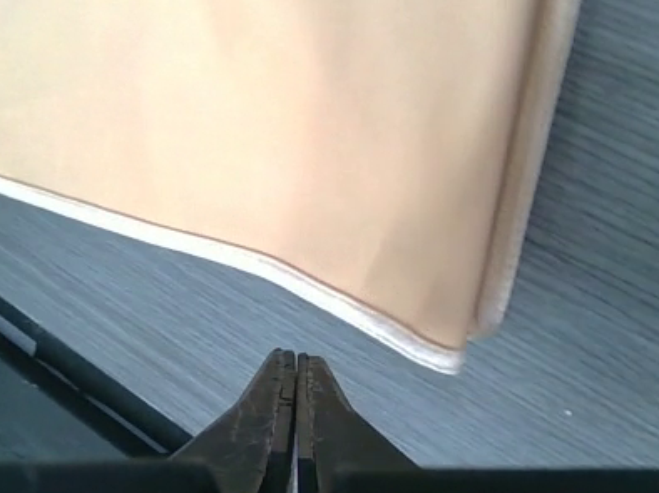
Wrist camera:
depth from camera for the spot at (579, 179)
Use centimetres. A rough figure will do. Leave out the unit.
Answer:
16
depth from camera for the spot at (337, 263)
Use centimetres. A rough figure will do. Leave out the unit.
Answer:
20
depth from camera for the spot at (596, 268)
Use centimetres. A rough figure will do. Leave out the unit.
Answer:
16
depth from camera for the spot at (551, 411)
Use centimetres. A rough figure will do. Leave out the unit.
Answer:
18
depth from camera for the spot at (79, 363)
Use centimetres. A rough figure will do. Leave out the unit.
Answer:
31
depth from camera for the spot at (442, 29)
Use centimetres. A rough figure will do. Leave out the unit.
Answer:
16
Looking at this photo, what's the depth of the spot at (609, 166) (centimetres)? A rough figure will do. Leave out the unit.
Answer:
15
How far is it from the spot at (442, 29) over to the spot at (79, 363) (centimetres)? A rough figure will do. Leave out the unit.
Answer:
23
